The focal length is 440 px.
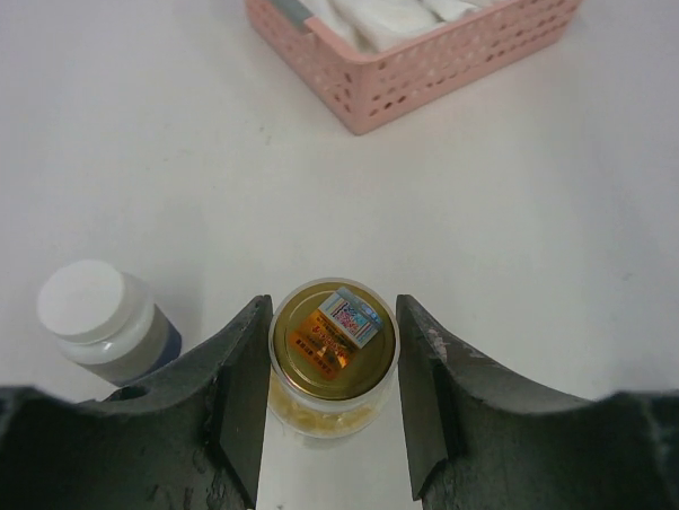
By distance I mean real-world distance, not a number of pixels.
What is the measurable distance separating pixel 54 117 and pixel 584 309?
0.448 metres

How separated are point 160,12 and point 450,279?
1.326ft

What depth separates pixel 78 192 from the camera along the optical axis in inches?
13.21

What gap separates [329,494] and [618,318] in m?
0.224

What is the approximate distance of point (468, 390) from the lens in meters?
0.073

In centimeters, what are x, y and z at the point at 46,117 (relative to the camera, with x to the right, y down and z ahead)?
(-25.1, -11.8, 37.3)

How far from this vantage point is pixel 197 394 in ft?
0.235

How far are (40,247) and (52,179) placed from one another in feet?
0.204

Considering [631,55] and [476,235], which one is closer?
[476,235]

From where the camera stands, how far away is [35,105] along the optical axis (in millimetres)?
380

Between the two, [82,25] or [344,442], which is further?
[82,25]

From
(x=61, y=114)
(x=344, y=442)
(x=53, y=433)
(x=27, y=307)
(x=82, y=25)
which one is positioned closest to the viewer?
(x=53, y=433)

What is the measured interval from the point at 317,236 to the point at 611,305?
0.213 meters

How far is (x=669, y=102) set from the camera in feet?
1.352

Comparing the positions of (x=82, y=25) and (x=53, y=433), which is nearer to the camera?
(x=53, y=433)

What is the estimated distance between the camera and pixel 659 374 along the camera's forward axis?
0.282 m

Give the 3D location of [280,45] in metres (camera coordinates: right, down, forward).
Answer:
(-0.055, -0.194, 0.404)

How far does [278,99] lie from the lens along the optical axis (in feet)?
1.291

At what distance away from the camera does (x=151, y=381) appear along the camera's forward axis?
0.264 ft

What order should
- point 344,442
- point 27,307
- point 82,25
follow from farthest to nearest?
point 82,25, point 27,307, point 344,442

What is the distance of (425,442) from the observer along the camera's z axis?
0.100 meters

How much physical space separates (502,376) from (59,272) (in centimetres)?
20.5

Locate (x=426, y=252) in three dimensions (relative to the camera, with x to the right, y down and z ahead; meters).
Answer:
(0.064, -0.002, 0.321)
